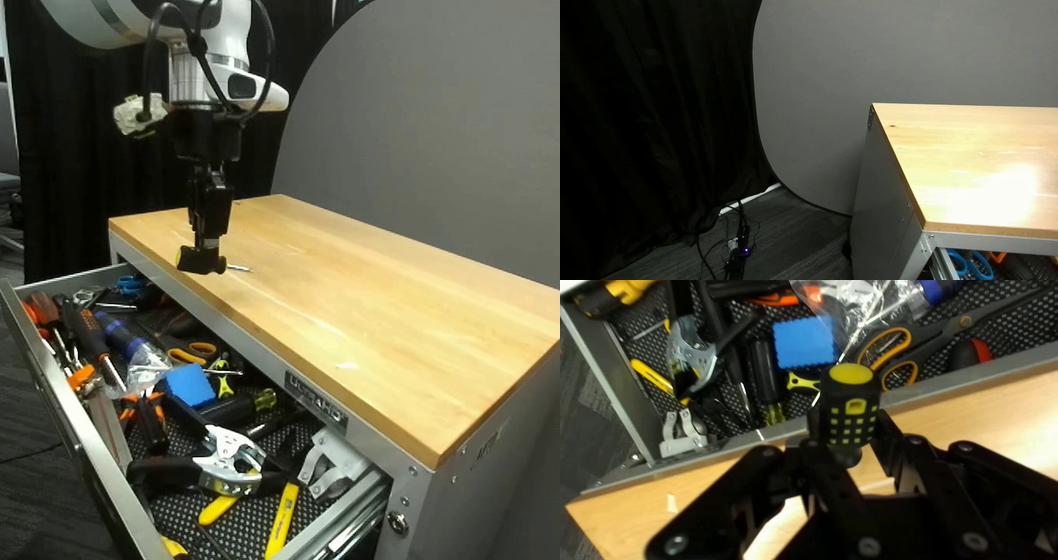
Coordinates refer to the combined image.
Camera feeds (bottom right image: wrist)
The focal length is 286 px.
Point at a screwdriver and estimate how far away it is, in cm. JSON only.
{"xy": [849, 408], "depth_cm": 14.2}
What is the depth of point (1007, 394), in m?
0.213
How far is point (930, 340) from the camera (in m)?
0.299
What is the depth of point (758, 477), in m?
0.103
